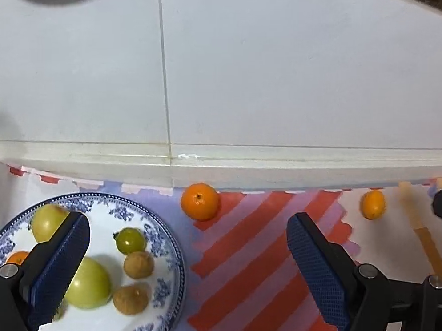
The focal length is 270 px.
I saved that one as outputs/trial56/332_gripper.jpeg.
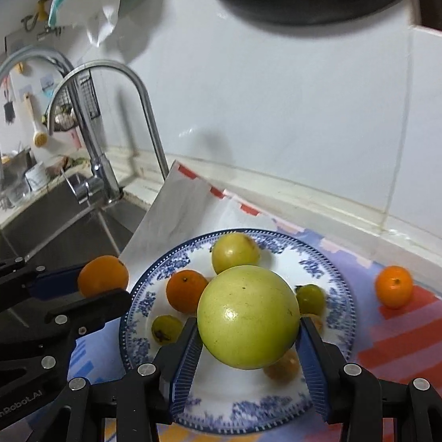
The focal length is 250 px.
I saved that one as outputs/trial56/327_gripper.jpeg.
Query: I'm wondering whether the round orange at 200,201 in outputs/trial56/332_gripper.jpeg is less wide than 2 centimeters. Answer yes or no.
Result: No
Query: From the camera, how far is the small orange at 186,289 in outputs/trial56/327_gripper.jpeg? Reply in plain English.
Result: From where the picture was taken, the small orange at 186,289 in outputs/trial56/327_gripper.jpeg is about 21.2 centimeters away.
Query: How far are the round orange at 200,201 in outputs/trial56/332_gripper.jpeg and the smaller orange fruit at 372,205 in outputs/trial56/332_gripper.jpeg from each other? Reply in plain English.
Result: Measured in 3D, the distance from the round orange at 200,201 in outputs/trial56/332_gripper.jpeg to the smaller orange fruit at 372,205 in outputs/trial56/332_gripper.jpeg is 20.5 centimeters.
